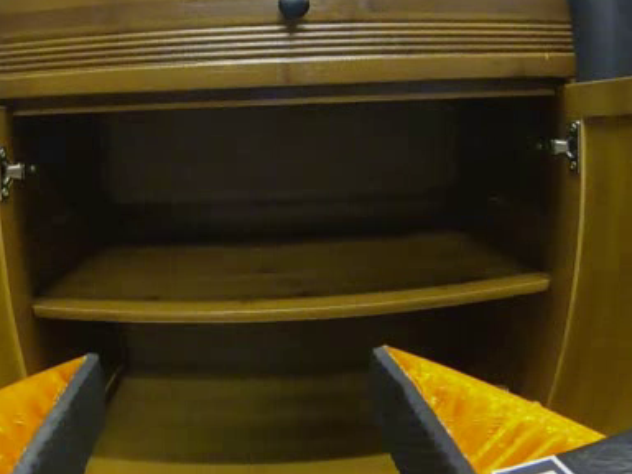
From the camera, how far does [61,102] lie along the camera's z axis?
388mm

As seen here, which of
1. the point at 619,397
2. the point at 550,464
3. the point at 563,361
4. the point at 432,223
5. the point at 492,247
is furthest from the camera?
the point at 432,223

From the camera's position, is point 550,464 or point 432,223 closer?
point 550,464

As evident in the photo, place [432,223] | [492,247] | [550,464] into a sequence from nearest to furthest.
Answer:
[550,464]
[492,247]
[432,223]

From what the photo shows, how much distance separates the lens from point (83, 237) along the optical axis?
2.052 ft

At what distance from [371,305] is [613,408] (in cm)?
25.4

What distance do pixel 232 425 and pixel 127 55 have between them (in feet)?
1.754

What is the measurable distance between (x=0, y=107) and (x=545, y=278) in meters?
0.541

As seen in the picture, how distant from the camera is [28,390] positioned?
0.117m

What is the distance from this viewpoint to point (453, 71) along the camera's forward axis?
1.334ft

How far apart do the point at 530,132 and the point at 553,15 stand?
0.149m

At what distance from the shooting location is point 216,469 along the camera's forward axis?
1.807 ft

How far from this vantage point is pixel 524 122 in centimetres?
53.0

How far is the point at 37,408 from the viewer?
0.360 feet

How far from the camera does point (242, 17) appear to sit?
379 millimetres

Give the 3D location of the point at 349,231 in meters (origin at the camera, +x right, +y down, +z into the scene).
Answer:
(0.049, -0.008, 0.758)

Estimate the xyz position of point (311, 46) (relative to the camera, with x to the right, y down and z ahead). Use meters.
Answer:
(-0.001, -0.169, 0.391)

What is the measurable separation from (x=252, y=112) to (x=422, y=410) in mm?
684

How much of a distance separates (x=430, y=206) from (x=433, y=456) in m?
0.748

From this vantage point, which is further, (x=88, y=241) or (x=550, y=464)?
(x=88, y=241)

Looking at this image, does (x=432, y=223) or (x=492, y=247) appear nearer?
(x=492, y=247)

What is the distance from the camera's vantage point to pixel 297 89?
0.404 m

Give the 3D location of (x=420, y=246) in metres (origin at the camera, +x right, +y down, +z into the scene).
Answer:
(0.134, 0.016, 0.667)
